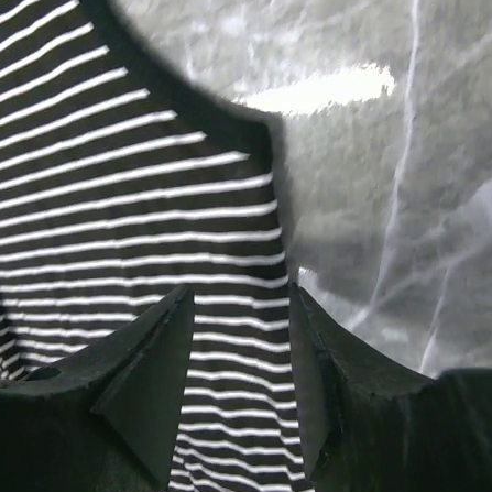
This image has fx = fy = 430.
[request] Left/right offset of the striped fabric near (98, 199) with respect to the end effector?
[reply] 2.6 in left
[request] Compute the distance along the gripper's forward axis from the finger tips to the striped fabric near (98, 199).
[reply] ~2.3 in
